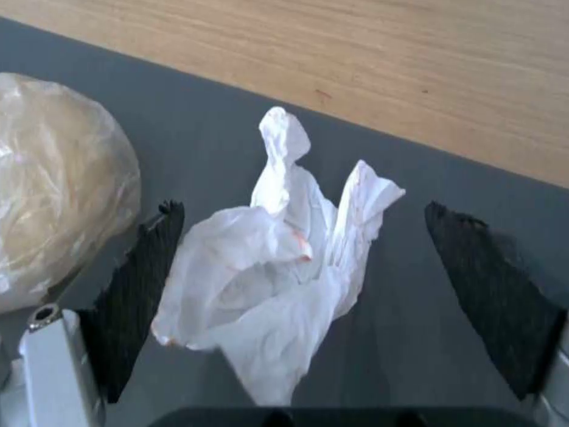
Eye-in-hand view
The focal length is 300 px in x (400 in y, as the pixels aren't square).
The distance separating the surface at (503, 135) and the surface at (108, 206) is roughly 0.262 metres.
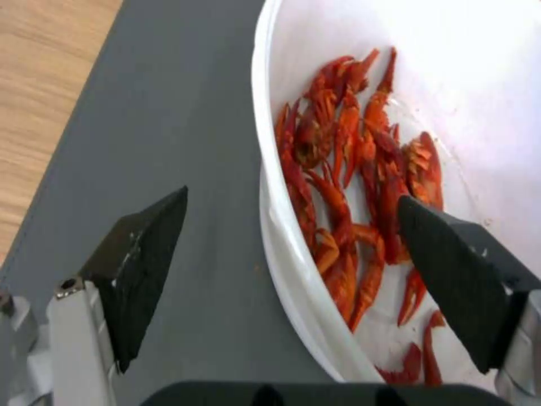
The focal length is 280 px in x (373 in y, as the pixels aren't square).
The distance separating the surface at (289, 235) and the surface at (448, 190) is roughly 0.182 metres.
